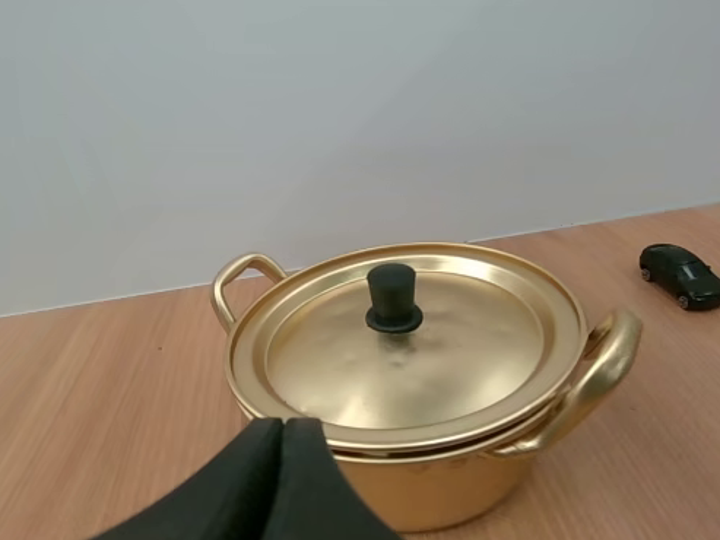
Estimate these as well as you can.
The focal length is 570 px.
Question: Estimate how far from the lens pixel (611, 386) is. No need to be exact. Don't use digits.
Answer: Twenty-one centimetres

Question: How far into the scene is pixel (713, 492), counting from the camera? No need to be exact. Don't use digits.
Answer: Twenty-five centimetres

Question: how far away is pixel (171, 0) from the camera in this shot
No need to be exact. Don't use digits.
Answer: Thirty-nine centimetres

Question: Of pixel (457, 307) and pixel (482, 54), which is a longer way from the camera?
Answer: Pixel (482, 54)

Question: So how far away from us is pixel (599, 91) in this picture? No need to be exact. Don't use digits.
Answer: Forty-five centimetres

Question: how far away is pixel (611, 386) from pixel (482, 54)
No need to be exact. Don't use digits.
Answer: Thirty centimetres

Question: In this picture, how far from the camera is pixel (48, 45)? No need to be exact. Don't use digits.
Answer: Forty centimetres

